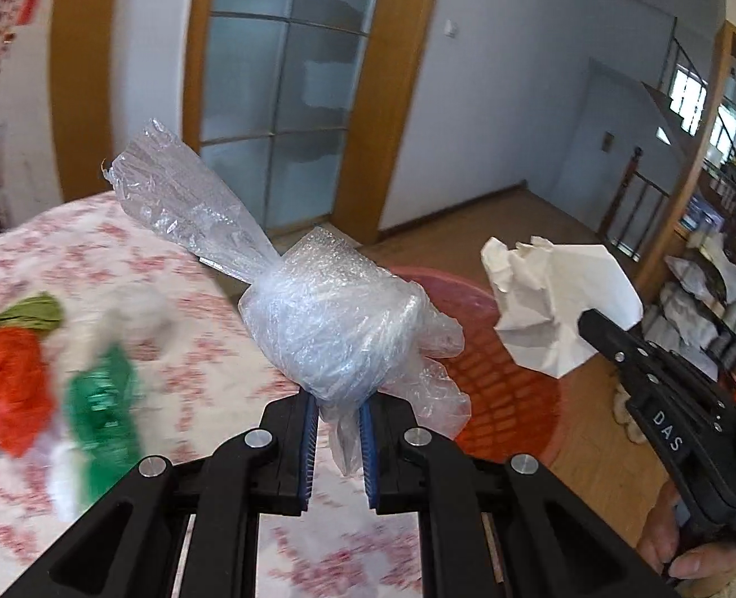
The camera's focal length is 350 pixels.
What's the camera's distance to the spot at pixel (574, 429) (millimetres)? 1232 millimetres
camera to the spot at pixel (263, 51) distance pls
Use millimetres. 1042 millimetres
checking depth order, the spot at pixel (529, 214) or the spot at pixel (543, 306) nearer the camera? the spot at pixel (543, 306)
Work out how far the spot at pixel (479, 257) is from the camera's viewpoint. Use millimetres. 2093 millimetres
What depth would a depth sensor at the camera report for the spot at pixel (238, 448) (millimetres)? 70 millimetres
